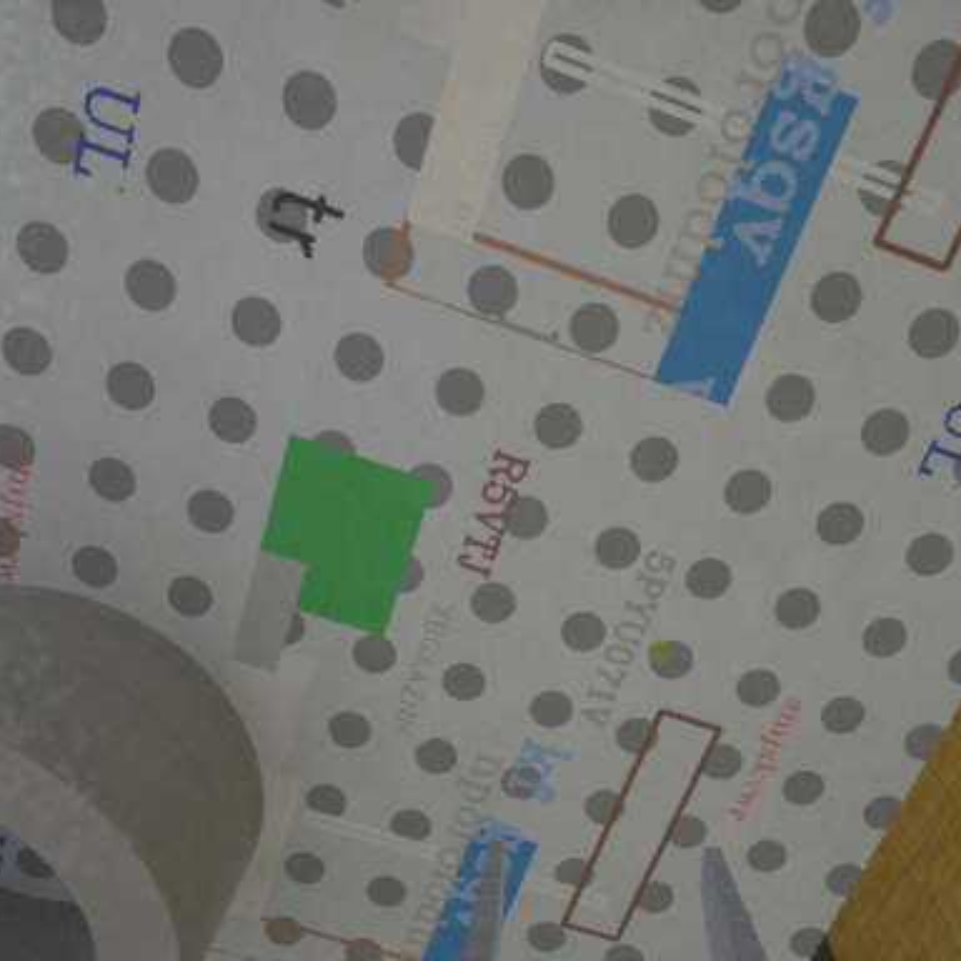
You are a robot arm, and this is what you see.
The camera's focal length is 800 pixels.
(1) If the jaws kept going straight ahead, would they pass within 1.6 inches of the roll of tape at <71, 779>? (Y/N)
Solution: N
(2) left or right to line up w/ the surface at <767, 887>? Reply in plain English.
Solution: To bring the tool in line with the surface at <767, 887>, nudge it right.
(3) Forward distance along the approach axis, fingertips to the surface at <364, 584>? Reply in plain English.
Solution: Along where the gripper points, the separation between its tips and the surface at <364, 584> is 2 inches.
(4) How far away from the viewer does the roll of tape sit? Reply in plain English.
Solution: The estimated depth of the roll of tape from the camera is 6 inches.
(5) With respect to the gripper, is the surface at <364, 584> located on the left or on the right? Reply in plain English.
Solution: In this image, the surface at <364, 584> sits on the gripper's left.
